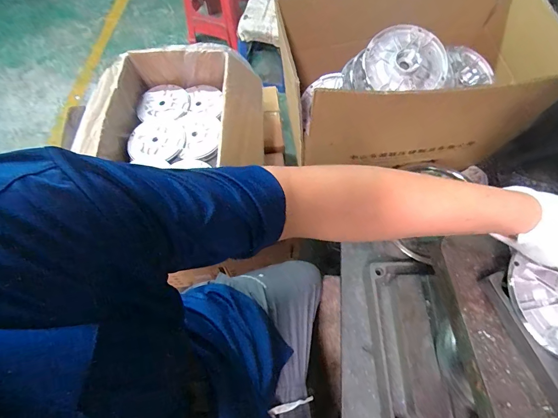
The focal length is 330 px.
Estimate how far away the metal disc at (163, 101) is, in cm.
89.5
